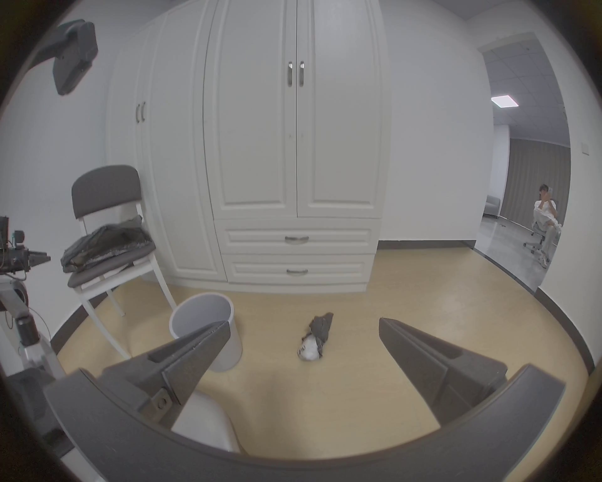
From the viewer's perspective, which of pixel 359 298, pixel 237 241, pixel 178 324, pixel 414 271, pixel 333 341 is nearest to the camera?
pixel 178 324

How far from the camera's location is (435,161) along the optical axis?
1037 millimetres

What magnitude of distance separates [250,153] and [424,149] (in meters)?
1.336

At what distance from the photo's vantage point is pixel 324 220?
0.712 m

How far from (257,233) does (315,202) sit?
305 millimetres

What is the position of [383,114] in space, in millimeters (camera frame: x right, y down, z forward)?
(340, -520, 512)

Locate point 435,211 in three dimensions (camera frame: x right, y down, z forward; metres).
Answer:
(1.262, -0.280, 1.224)

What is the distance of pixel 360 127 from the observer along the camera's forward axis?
54.6 cm

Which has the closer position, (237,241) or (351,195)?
(351,195)

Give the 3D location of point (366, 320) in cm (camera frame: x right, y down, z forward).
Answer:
(32.5, 38.4, 71.2)

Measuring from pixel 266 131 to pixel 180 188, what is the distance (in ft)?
1.586

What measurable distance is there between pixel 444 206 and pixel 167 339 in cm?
222.9

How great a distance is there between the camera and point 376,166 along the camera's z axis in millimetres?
609

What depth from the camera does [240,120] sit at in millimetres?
538

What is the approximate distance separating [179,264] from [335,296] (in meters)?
0.938

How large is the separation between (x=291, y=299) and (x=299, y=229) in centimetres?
39.9

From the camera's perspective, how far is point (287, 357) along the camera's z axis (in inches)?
21.83

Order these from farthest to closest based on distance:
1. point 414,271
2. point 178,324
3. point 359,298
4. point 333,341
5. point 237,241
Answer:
point 414,271
point 359,298
point 237,241
point 333,341
point 178,324

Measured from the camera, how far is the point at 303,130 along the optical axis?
0.560 metres

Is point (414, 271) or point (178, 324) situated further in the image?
point (414, 271)

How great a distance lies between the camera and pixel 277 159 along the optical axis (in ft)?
1.998

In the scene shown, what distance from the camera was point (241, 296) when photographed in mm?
876

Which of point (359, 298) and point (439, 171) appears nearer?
point (359, 298)
